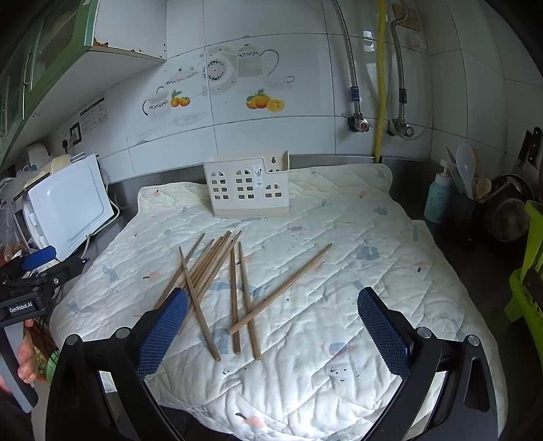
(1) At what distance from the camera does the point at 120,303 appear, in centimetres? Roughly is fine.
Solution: It's 27 centimetres away.
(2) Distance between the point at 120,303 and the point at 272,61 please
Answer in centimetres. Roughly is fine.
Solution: I'd say 64 centimetres.
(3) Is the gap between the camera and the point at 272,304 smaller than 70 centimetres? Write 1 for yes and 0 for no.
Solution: 1
